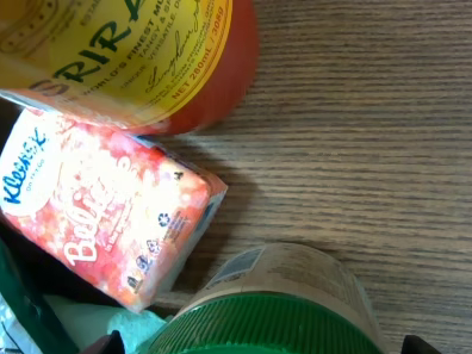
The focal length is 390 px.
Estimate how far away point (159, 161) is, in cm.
13.0
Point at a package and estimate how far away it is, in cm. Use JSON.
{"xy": [101, 198], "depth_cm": 13.3}
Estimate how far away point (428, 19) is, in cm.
12.9
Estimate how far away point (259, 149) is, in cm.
14.6
